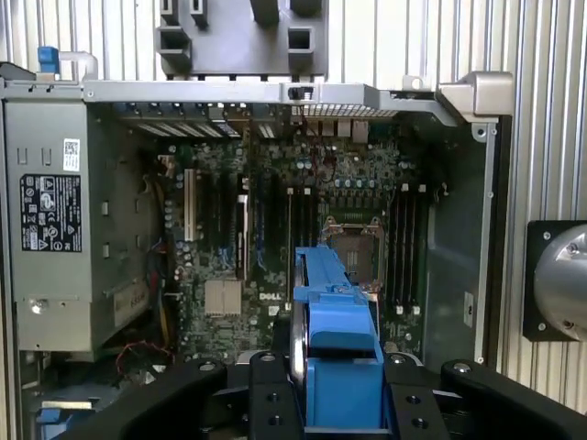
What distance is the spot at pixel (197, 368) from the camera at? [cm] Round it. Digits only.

10

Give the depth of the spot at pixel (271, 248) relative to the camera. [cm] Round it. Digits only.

45

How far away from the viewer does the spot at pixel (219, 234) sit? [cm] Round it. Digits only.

45

